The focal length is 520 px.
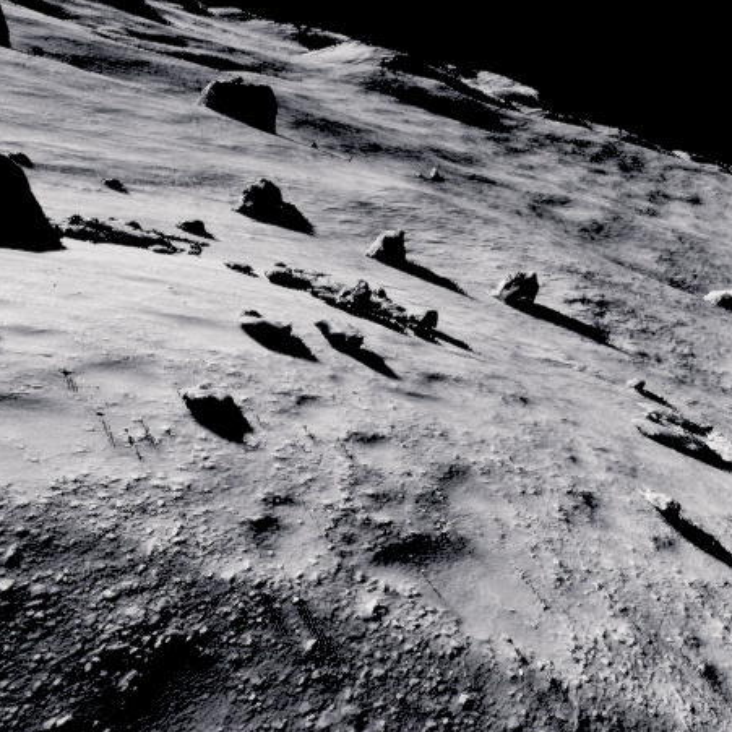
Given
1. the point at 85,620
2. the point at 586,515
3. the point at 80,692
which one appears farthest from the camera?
the point at 586,515

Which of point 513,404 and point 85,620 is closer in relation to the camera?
point 85,620

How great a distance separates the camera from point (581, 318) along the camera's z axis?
34.0 meters

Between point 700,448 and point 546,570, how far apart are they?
8.72 meters

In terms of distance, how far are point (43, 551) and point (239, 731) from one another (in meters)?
1.67

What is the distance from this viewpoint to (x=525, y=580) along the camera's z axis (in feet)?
15.3

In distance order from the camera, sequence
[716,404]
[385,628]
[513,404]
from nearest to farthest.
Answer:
[385,628]
[513,404]
[716,404]

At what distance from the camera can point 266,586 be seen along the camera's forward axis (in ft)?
11.7

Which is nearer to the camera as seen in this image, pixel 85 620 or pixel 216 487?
pixel 85 620

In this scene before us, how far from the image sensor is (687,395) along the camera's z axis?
24032mm

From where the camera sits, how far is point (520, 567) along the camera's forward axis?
4847 mm

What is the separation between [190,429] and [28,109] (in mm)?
63796

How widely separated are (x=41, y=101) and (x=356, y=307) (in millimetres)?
62277

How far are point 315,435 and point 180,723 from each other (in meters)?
3.39

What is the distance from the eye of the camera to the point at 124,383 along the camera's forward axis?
564 centimetres

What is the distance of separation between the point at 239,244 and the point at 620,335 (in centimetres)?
2401

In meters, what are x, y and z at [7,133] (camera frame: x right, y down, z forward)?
(-28.63, -18.43, 43.94)

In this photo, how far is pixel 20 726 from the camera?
256cm

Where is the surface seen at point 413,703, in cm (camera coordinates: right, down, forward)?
(31, 218, 321)

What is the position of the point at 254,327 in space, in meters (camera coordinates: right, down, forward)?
(-1.84, -0.62, 8.72)

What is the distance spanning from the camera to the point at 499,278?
38.4m

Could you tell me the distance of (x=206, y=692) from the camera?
293 centimetres

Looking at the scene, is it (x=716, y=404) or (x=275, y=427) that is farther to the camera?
(x=716, y=404)
